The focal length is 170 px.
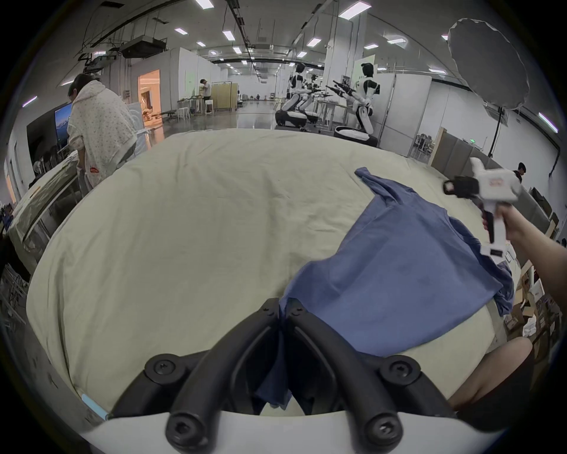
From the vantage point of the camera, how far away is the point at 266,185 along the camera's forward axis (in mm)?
349

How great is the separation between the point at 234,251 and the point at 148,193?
0.284m

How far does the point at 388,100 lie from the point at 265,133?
3.462 metres

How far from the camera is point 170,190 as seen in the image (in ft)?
1.020

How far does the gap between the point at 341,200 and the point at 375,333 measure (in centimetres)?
26.4

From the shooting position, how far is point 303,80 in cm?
268.6

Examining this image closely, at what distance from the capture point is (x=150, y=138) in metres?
2.836

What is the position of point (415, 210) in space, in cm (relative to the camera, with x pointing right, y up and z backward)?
(31.7, 4.2, -32.4)

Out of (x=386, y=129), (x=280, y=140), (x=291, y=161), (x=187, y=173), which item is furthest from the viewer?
(x=386, y=129)

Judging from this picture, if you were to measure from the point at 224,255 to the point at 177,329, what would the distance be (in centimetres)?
10.9

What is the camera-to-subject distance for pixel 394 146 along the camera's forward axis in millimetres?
2530

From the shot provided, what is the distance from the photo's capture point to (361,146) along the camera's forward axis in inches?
33.14

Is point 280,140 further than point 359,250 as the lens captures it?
Yes

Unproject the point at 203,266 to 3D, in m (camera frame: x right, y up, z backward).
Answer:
(-0.100, -0.048, -0.191)

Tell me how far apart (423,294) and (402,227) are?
0.503ft

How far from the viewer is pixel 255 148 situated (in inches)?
21.42

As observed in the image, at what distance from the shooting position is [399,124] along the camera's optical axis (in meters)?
2.264

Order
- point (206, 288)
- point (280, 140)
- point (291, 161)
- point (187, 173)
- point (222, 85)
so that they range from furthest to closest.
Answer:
point (222, 85), point (280, 140), point (291, 161), point (187, 173), point (206, 288)

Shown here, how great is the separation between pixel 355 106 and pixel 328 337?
2984 mm

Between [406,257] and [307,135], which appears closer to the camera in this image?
[406,257]

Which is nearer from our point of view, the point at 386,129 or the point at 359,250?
the point at 359,250

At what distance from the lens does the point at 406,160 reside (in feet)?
2.786

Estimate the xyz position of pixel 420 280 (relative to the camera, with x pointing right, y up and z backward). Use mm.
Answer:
(187, -72, -173)
